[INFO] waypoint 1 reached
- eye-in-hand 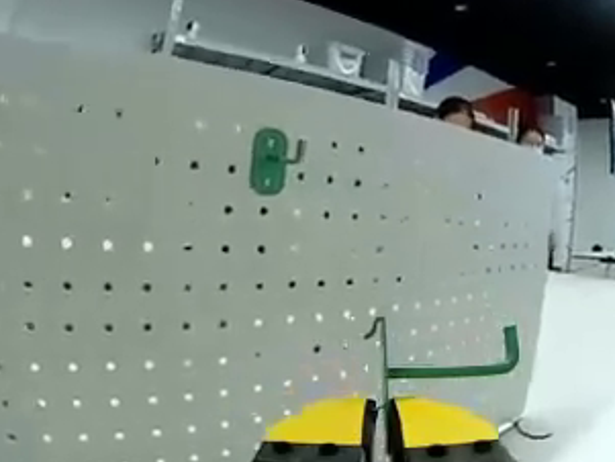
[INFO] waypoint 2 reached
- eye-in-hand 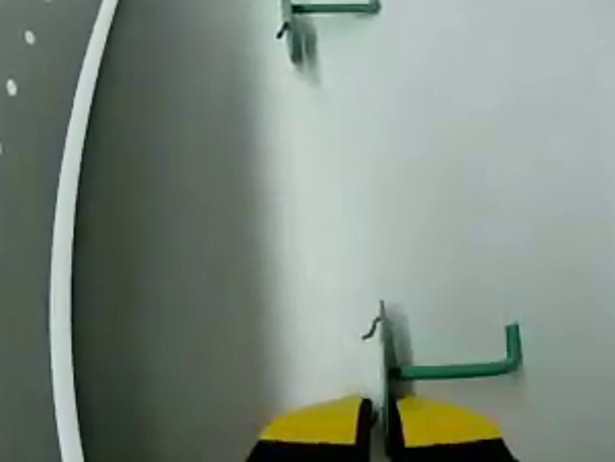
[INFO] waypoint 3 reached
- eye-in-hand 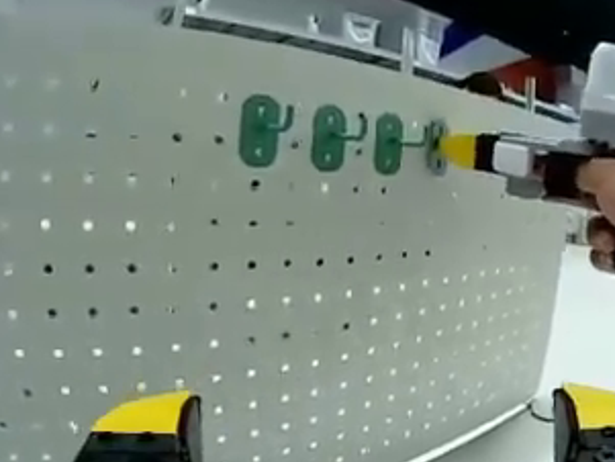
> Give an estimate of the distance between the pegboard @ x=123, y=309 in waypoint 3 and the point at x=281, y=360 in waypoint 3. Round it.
12 centimetres
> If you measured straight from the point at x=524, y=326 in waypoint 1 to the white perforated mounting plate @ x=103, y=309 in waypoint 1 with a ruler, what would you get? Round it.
47 centimetres
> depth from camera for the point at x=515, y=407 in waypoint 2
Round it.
12 centimetres
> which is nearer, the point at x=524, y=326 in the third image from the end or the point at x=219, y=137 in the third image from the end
The point at x=219, y=137 in the third image from the end
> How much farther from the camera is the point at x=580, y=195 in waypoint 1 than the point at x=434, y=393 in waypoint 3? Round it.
429 centimetres
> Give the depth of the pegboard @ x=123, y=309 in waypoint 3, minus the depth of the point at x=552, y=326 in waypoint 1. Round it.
-75 centimetres
